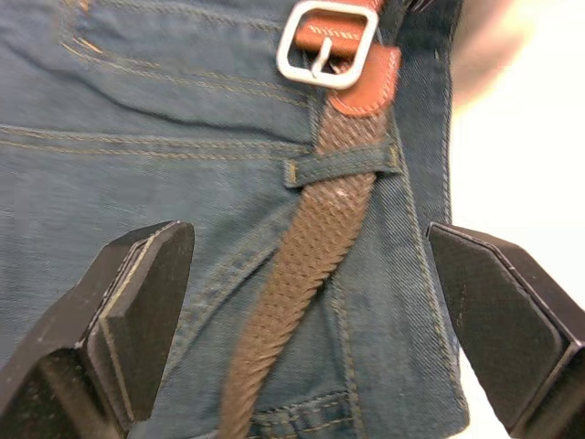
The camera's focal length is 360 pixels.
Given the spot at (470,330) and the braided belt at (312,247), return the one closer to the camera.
The spot at (470,330)
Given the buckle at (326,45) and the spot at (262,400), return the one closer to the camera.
The spot at (262,400)
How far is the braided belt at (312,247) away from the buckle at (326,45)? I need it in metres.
Approximately 0.094 metres
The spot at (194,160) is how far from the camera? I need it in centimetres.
Approximately 18.0 centimetres
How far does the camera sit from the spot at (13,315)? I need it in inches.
Approximately 6.2 inches
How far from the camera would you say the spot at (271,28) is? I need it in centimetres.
Approximately 18.3 centimetres
